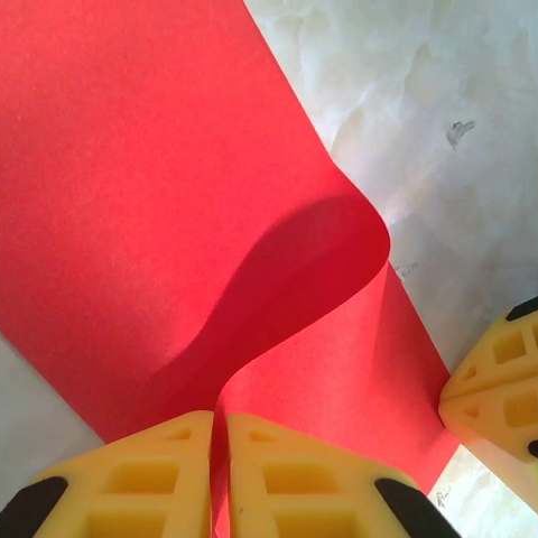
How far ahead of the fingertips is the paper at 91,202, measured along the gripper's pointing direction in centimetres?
Approx. 2.6 centimeters.

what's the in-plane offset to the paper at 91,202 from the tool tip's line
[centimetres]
2.9 centimeters to the left and 4.3 centimeters up, roughly.

